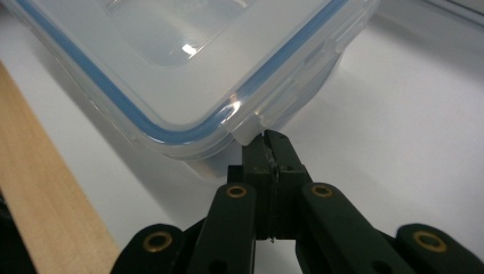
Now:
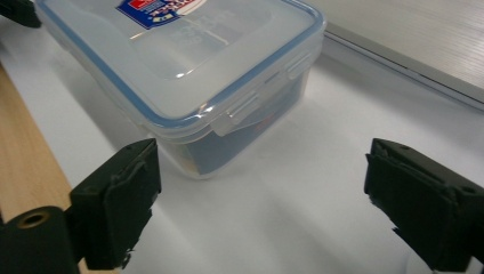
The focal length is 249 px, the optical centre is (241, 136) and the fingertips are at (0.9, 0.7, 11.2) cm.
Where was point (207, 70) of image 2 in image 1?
[221, 49]
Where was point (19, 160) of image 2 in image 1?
[19, 146]
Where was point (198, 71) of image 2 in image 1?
[207, 51]
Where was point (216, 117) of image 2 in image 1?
[241, 121]
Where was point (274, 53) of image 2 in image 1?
[317, 16]
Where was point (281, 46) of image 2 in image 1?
[326, 4]
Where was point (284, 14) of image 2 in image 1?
out of view
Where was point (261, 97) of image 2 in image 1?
[300, 84]
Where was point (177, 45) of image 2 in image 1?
[173, 11]
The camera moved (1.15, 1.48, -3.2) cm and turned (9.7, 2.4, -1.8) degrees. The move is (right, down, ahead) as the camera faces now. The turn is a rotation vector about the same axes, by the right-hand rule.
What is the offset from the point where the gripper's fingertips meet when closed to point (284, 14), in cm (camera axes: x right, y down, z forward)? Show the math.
In image 1: out of view, so can't triangulate
Depth by eye: about 15.1 cm
Right of the camera = (x - centre x) * depth / focal length = (284 - 241) * 15.1 / 249 = 2.6 cm
Down from the camera = (y - centre y) * depth / focal length = (14 - 136) * 15.1 / 249 = -7.4 cm
From the fingertips = (right, down, depth) - fingertips = (2.6, -7.4, 15.1) - (0.9, 0.7, 11.2) = (1.7, -8.1, 3.9) cm
Would closing now pinch that exact spot? no
